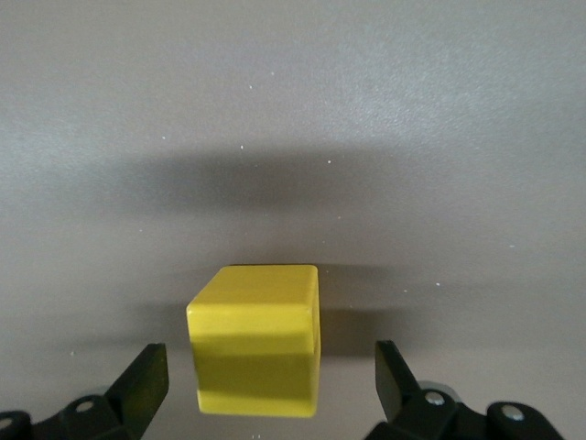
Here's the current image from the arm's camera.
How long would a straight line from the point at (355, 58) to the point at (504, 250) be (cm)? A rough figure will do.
Approximately 12cm.
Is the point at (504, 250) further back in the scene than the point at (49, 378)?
No.
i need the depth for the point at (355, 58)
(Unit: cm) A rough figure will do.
Approximately 16cm.
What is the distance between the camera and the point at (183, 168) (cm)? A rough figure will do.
Approximately 18cm.
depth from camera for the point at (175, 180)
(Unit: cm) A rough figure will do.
Approximately 18cm.
